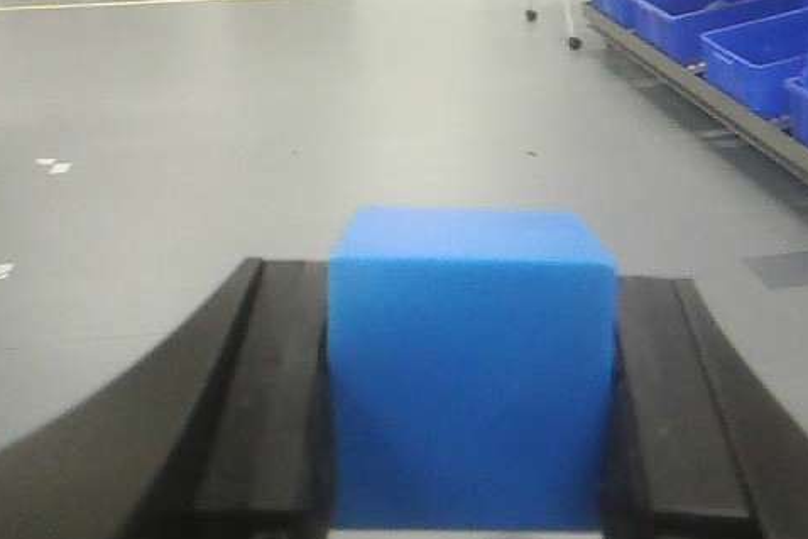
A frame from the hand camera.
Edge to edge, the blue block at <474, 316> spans 3.2 centimetres.
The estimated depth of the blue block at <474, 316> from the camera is 9.4 centimetres.
